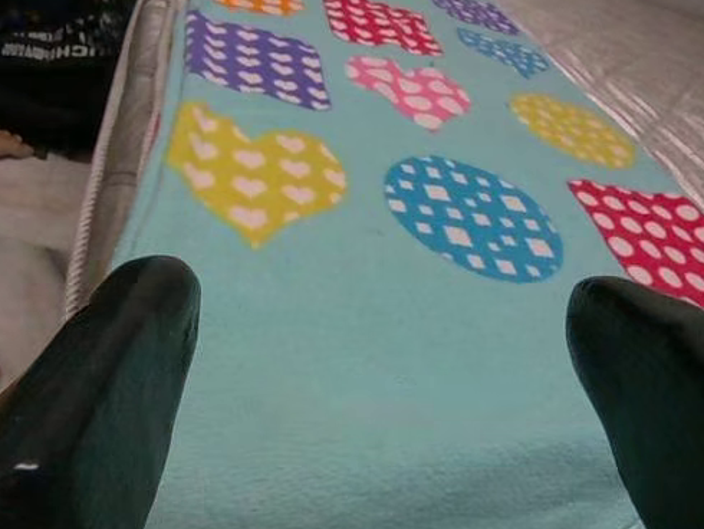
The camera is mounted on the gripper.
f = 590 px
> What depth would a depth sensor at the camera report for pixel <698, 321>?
7.6 centimeters
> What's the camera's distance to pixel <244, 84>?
42.3 centimeters
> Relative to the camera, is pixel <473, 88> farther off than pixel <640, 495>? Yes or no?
yes
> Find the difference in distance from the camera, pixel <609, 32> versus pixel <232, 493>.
82.6 centimeters
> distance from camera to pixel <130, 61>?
48.0 centimeters
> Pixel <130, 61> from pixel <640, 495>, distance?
49.9 centimeters
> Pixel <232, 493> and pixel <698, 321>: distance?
16.3 centimeters
